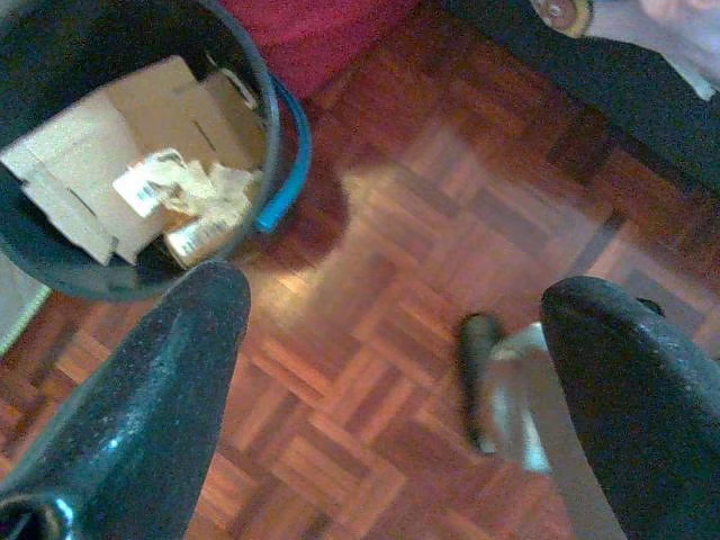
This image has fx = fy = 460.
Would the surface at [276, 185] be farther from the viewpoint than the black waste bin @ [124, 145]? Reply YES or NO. NO
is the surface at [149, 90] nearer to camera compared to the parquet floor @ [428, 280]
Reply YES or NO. YES
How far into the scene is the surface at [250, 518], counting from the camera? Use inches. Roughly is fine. 27 inches
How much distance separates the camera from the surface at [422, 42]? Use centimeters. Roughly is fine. 64 centimeters
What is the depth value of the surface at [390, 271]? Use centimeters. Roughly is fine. 66 centimeters
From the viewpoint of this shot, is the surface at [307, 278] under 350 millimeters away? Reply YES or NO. NO
